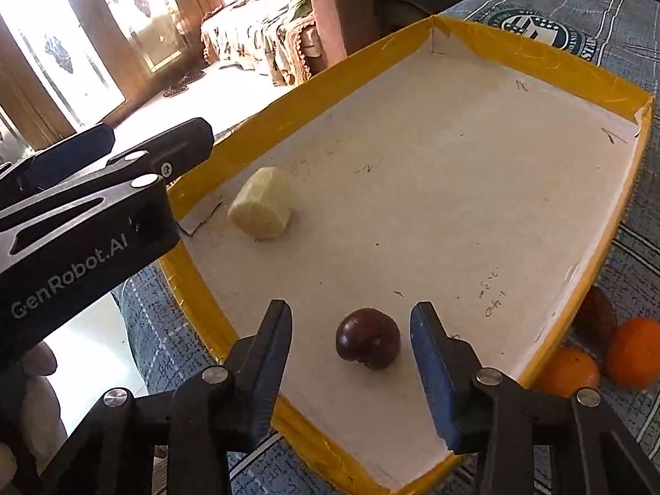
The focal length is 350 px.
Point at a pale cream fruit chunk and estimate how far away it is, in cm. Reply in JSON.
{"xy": [263, 203], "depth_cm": 18.9}
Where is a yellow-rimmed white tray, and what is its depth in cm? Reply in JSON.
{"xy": [550, 57], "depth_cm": 23.5}
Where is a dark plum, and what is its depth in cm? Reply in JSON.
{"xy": [368, 338], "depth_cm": 14.6}
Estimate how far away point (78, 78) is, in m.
1.95
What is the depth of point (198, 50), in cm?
261.1
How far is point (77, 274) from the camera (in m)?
0.06
